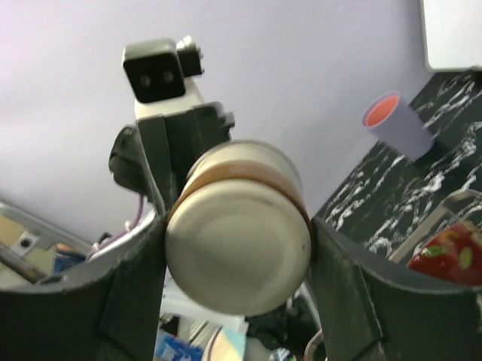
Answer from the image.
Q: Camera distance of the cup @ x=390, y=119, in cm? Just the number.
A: 53.3
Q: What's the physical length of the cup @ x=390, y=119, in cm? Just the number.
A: 14.4
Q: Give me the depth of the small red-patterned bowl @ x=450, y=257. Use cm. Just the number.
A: 30.1
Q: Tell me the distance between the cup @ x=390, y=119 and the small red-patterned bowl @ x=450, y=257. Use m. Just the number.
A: 0.306
